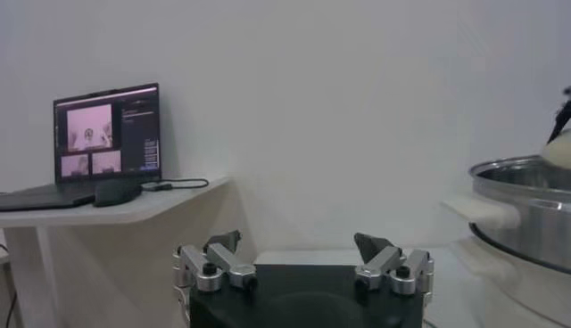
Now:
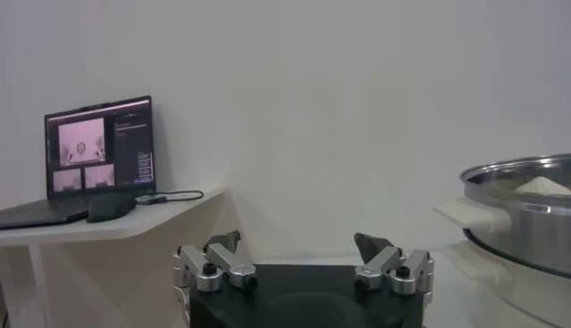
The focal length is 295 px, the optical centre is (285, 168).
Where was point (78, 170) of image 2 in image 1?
[85, 156]
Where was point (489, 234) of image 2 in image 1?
[496, 230]
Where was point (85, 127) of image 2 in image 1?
[93, 113]
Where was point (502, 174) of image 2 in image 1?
[513, 170]
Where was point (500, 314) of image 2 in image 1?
[504, 310]
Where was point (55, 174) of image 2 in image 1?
[63, 159]
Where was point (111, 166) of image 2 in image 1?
[118, 152]
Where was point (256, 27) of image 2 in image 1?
[265, 15]
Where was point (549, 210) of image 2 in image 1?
[559, 207]
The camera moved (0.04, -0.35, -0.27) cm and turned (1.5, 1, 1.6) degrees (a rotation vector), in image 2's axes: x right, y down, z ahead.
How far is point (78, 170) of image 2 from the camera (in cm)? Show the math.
Same point in image 1: (85, 156)
Lens distortion: small
With the camera's turn undone = (85, 156) rotated by (-1.5, -1, -1.6) degrees = (77, 169)
Shift in x = 77 - 78 = -1 px, too small to triangulate
Depth by eye: about 82.9 cm
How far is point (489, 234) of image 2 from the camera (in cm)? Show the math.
Same point in image 1: (496, 230)
Lens distortion: small
With the camera's turn undone = (496, 230) rotated by (-1.5, -1, -1.6) degrees = (491, 231)
Shift in y = 231 - 234 = -3 px, too small to triangulate
Depth by eye: about 31.1 cm
